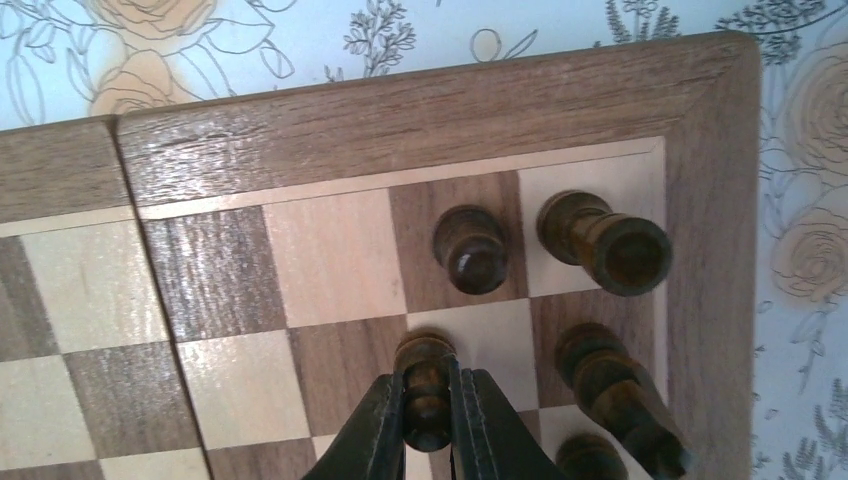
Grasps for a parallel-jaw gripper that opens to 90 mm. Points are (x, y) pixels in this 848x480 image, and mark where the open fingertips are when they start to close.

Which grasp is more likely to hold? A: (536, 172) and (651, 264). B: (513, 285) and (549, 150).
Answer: A

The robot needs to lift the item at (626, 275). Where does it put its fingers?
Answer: [[482, 221], [680, 241]]

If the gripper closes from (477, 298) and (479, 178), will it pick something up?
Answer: Yes

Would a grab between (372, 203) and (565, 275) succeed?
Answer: No

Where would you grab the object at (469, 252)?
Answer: [[465, 313], [469, 161]]

